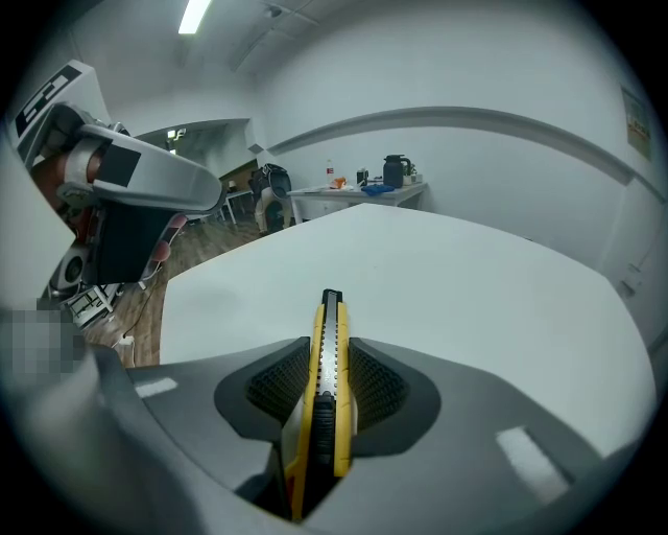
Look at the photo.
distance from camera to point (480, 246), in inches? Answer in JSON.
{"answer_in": 9.1}
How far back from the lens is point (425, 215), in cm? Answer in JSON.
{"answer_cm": 37.8}
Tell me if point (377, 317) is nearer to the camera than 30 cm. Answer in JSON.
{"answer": true}
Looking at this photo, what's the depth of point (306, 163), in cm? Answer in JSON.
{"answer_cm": 220.5}
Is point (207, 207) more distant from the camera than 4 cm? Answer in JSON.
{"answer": true}
